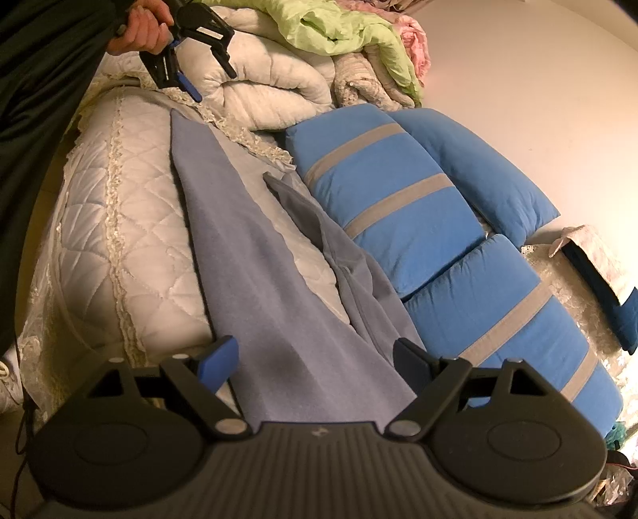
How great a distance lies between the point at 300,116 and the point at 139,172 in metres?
0.635

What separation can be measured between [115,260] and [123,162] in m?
0.141

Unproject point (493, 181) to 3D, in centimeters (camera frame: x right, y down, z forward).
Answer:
(49.2, -23.9, 69.9)

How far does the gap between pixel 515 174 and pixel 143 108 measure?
93.9cm

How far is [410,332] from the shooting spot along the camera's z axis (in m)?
0.476

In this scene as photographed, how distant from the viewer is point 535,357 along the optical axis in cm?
46.2

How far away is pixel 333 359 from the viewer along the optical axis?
25.1cm

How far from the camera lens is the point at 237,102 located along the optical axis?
671mm

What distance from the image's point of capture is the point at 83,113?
36.0 centimetres

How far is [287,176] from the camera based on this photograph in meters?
0.733

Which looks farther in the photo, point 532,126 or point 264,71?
point 532,126

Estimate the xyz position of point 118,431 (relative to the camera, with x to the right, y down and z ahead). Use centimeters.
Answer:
(-4.3, 3.5, 4.6)

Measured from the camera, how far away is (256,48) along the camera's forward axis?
58.6 cm

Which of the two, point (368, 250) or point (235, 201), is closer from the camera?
point (235, 201)

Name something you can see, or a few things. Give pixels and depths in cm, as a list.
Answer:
- quilted bed (99, 224): 18.6 cm

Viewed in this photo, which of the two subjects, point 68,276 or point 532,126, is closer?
point 68,276

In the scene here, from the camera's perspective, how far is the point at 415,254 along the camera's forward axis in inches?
24.96

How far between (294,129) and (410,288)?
21.39 inches
